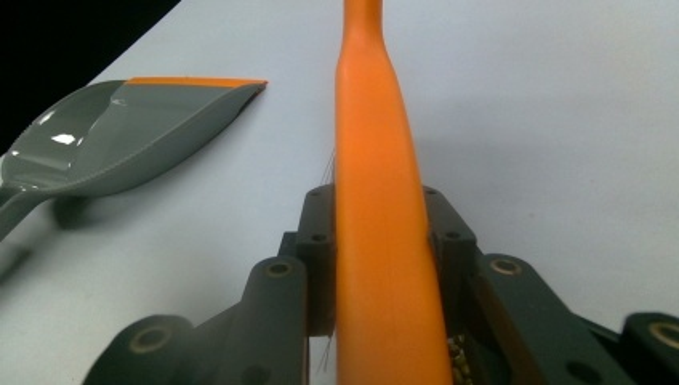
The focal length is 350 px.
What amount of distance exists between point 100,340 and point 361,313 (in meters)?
0.163

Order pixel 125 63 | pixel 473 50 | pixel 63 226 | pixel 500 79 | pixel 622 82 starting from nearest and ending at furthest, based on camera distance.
pixel 622 82 → pixel 500 79 → pixel 473 50 → pixel 63 226 → pixel 125 63

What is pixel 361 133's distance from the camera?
9.9 cm

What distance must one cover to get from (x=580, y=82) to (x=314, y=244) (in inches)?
6.80

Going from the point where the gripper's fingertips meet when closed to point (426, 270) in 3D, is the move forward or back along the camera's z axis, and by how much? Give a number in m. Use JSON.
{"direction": "back", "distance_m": 0.036}

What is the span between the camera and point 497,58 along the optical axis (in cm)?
20.4

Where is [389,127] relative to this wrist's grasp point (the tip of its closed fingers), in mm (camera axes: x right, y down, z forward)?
(6, -25, -13)

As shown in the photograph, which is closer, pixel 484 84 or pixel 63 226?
pixel 484 84

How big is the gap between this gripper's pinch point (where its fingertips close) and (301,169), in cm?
9.3

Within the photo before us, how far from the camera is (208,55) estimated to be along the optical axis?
337 mm

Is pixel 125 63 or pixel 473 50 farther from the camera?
pixel 125 63

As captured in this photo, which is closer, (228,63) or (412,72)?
(412,72)

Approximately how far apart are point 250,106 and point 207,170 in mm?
61

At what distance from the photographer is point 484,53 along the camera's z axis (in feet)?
0.688

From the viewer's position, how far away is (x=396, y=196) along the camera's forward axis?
3.42 inches

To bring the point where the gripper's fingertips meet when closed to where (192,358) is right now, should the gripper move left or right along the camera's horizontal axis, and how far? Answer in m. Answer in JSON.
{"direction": "left", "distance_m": 0.033}

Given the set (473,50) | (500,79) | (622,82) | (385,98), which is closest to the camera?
(385,98)

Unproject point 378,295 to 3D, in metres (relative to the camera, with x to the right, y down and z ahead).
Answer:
(0.008, 0.022, 0.073)

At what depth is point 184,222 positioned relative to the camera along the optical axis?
201 mm

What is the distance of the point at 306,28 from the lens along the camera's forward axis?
1.003 feet

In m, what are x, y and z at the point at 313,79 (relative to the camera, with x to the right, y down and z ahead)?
(-0.019, -0.081, 0.252)

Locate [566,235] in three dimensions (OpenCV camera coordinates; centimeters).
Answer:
(8.6, 1.6, 13.1)

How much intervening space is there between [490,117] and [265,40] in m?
0.225

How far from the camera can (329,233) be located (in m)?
0.081

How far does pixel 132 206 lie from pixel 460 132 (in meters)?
0.208

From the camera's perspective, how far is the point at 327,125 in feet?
0.703

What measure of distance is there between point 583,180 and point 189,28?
41.8 cm
